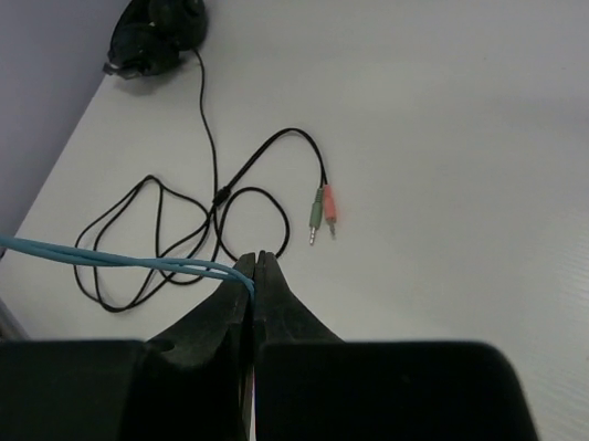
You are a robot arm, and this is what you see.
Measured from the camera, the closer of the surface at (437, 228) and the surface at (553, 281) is the surface at (553, 281).
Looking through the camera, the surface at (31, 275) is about 56.0 cm away.
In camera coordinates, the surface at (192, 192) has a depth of 44.9 cm.
